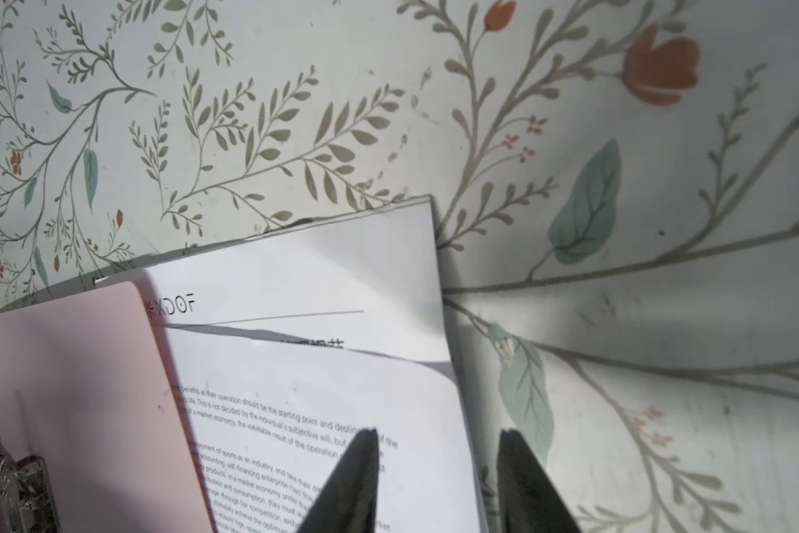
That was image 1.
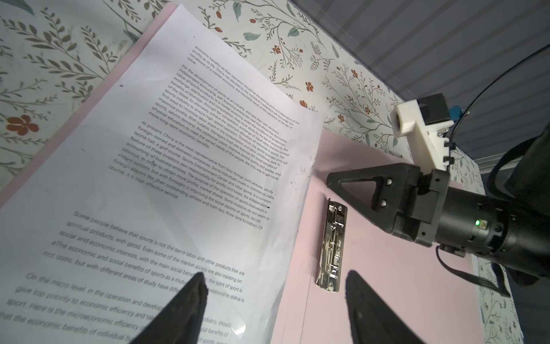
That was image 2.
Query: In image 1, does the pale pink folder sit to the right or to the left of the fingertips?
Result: left
